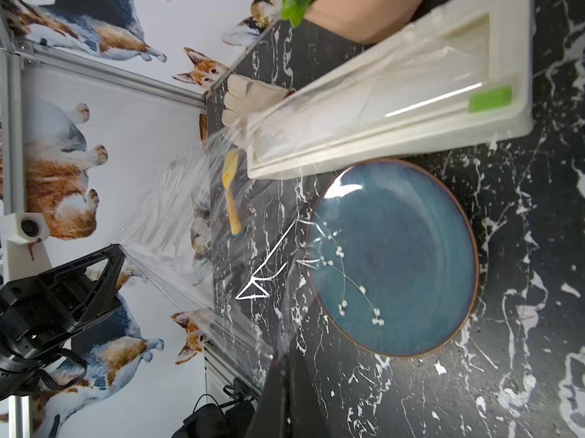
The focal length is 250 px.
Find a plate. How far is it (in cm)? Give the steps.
Position in the image: (392, 247)
Edge pixels: (314, 267), (476, 249)
Size in pixels = sqrt((476 - 314)^2 + (267 - 249)^2) = 163 px
True size: about 20.9 cm
Depth = focal length * true size / size in pixels = 250 * 20.9 / 163 = 32.1 cm
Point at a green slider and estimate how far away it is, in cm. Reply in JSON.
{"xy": [492, 99], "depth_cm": 17.1}
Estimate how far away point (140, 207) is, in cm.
66.3
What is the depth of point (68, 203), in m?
0.61
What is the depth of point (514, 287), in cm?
22.1
